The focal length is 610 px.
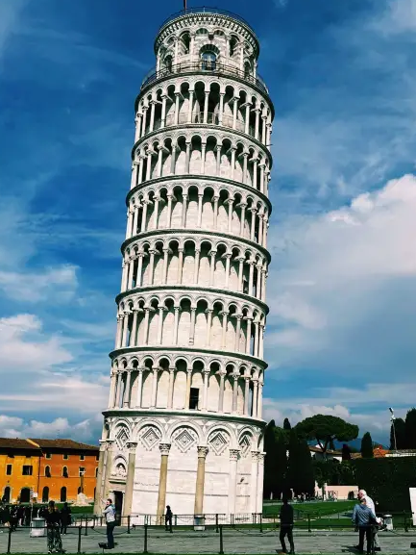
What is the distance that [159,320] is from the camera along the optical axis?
48098mm

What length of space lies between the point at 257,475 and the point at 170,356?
12044mm

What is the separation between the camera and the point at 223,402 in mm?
46985

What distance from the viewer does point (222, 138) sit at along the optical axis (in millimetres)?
52067

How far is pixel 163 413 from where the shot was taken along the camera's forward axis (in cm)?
4545

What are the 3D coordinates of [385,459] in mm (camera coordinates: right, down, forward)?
(13602, 13899, 46511)

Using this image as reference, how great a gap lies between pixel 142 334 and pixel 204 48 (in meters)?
27.7

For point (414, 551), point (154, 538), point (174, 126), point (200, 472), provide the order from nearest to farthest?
1. point (414, 551)
2. point (154, 538)
3. point (200, 472)
4. point (174, 126)

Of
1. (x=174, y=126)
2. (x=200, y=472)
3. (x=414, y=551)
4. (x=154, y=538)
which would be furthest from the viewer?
(x=174, y=126)

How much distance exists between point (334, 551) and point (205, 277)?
1171 inches

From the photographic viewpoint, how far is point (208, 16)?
189 ft

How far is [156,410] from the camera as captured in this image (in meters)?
45.6

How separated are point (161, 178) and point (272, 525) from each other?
28.7 metres

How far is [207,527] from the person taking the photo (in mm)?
39168

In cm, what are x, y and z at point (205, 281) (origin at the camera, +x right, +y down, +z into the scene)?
(-24, 31, 4914)

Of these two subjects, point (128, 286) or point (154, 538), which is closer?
point (154, 538)

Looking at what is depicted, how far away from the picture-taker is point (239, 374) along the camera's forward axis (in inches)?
1903

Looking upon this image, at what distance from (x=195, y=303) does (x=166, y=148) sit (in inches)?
567

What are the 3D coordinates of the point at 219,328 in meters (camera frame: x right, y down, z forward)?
(0.91, 4.07, 48.78)

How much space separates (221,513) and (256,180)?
27.9 metres

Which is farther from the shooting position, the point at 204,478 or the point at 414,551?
the point at 204,478

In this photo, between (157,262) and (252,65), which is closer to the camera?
(157,262)

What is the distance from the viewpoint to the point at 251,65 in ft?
196
